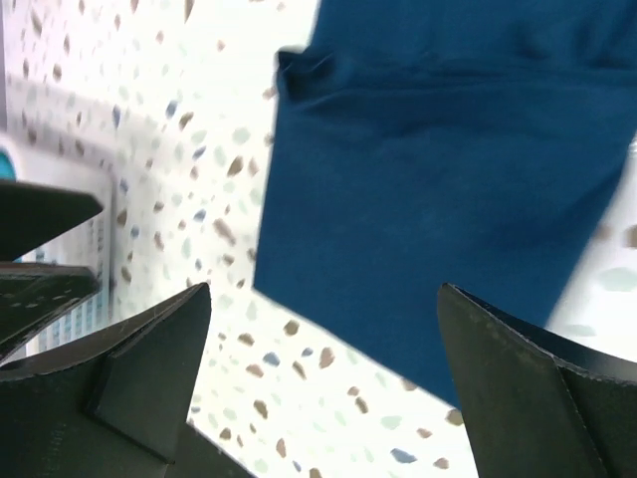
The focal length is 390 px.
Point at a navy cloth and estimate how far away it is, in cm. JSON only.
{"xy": [454, 133], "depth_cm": 22.5}
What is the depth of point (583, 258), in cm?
21.8
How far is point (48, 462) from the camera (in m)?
0.066
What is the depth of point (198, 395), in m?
0.419
